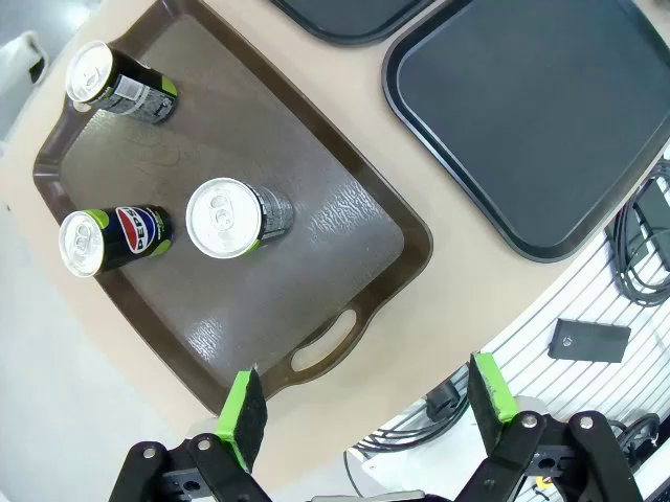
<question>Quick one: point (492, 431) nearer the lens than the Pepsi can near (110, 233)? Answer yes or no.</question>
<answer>Yes</answer>
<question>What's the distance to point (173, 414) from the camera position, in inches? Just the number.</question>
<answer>15.7</answer>
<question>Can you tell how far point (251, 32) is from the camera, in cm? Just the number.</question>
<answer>32.6</answer>
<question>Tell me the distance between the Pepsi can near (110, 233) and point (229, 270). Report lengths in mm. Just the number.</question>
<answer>130</answer>
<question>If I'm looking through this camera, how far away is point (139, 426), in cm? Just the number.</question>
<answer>102.1</answer>
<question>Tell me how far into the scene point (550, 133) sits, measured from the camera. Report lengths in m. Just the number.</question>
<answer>0.317</answer>
